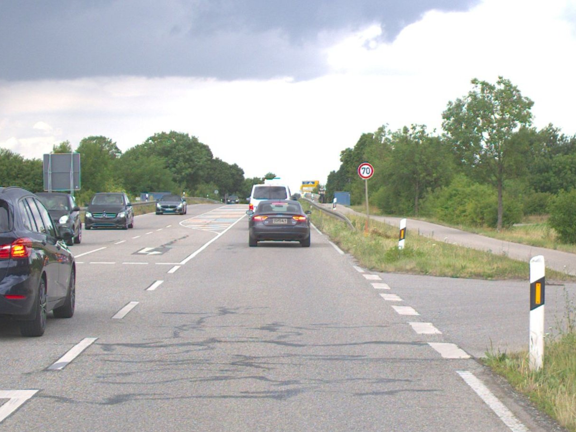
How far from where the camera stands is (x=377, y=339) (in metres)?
17.5

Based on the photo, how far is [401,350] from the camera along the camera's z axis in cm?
1619

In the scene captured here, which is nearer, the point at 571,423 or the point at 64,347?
the point at 571,423

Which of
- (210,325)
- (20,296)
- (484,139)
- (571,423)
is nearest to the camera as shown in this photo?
(571,423)

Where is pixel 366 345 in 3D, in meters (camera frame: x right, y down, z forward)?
(0.82, 1.34, 16.92)

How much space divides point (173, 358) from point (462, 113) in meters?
54.1

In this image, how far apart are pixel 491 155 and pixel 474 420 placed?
186 ft

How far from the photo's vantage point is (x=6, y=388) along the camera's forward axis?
13.0 meters

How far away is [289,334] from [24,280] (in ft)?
9.99

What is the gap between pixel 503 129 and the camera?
68.9 metres

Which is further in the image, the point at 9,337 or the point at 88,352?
the point at 9,337

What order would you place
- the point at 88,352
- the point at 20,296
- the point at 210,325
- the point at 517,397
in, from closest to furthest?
the point at 517,397 < the point at 88,352 < the point at 20,296 < the point at 210,325

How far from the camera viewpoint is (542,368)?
14.1 metres

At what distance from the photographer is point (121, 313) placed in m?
21.0

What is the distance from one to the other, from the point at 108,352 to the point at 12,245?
178cm

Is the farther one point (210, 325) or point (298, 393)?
point (210, 325)

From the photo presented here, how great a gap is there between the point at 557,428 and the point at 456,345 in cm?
592

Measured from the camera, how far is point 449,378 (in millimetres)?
13964

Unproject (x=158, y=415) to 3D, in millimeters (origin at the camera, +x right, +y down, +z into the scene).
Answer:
(-913, 1399, 11480)

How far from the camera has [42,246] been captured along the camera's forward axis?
17.3 metres

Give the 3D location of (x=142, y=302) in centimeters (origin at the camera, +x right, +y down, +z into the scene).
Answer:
(-204, 121, 2285)

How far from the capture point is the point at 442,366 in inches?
583

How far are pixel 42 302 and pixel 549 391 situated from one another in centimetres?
647
